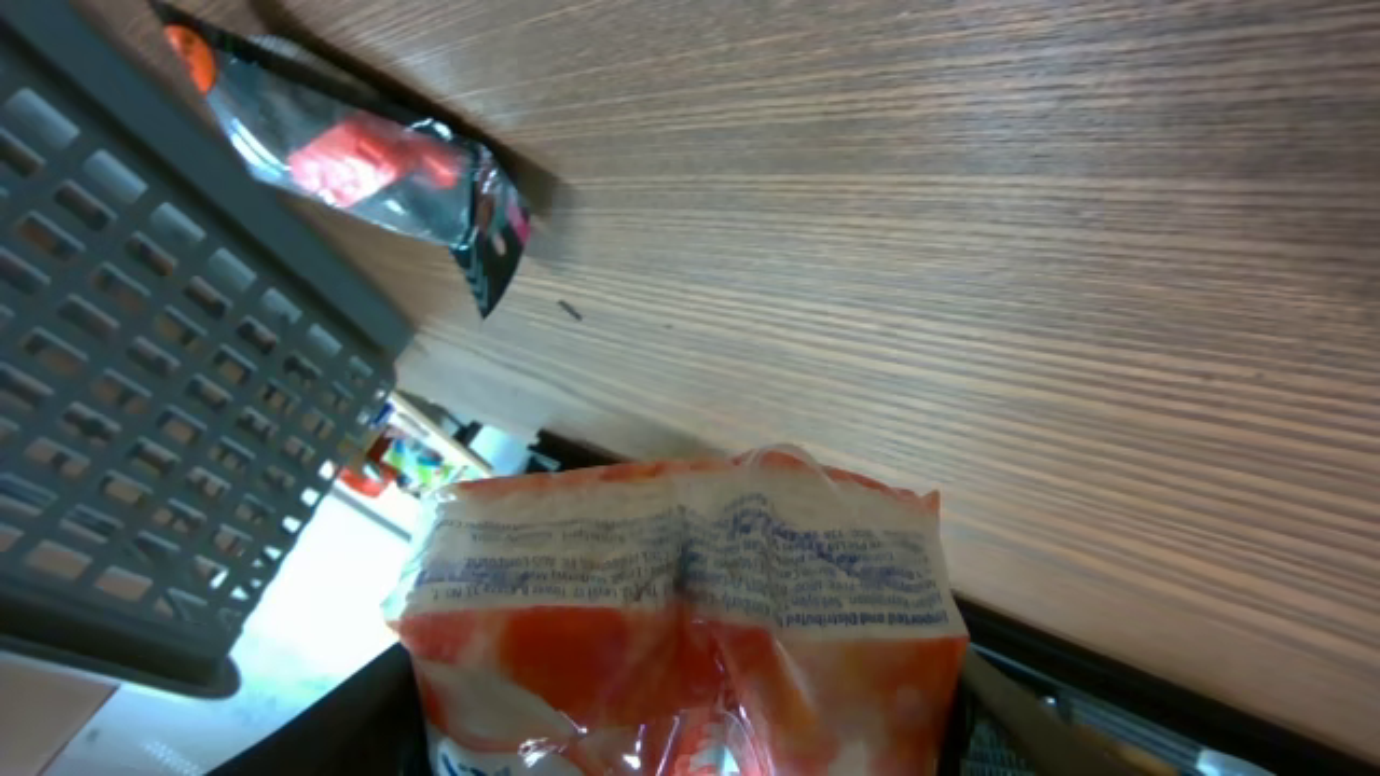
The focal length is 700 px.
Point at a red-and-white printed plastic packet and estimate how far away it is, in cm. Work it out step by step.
Pixel: (682, 615)
Edge pixels: (387, 612), (956, 612)
Size in the image = 956 - 387 = 569 px
True size: about 5.9 cm
Depth = focal length * true size / size in the image = 700 * 5.9 / 569 = 7.3 cm
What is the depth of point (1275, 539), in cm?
17.5
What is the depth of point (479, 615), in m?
0.072
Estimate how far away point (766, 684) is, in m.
0.069
